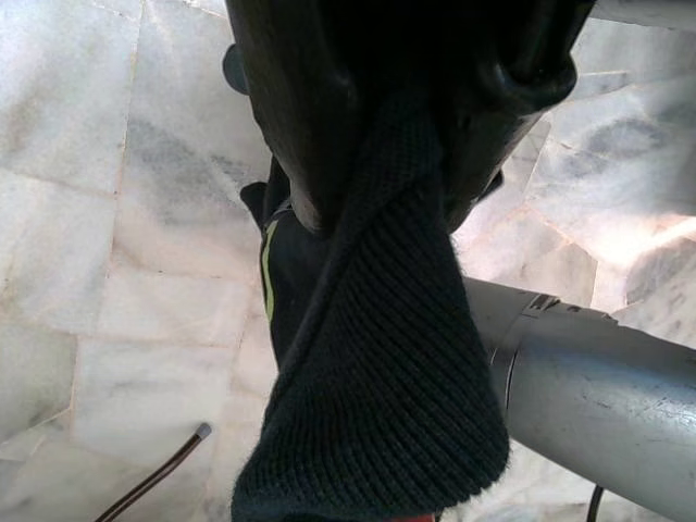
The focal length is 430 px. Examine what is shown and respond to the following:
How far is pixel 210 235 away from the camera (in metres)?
0.736

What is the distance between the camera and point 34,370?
2.501 ft

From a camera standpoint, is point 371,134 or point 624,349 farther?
point 624,349

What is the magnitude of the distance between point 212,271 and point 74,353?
0.948 ft

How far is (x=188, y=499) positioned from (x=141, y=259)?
0.571 metres

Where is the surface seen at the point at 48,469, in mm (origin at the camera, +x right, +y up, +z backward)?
(-587, -394, -850)

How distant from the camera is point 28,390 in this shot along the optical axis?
2.544 ft

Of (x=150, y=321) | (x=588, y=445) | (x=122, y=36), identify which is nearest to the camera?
(x=588, y=445)

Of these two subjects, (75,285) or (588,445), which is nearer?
(588,445)

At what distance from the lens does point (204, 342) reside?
0.809m

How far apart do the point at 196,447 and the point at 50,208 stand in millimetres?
541

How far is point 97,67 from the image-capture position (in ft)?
2.000

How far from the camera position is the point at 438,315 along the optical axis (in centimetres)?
5.7

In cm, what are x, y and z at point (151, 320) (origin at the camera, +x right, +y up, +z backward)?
(-34.6, -9.0, -77.0)

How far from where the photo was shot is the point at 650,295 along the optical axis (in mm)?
967

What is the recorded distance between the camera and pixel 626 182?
2.821 ft

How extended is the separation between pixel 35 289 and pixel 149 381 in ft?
0.824

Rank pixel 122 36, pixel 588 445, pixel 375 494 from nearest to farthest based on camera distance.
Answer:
1. pixel 375 494
2. pixel 588 445
3. pixel 122 36

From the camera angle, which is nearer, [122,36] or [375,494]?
[375,494]

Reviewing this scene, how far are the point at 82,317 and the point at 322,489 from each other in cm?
82.1

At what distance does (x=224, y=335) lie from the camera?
813 mm

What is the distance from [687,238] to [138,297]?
1.129 m

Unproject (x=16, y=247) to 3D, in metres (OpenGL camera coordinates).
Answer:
(-0.519, 0.036, -0.680)
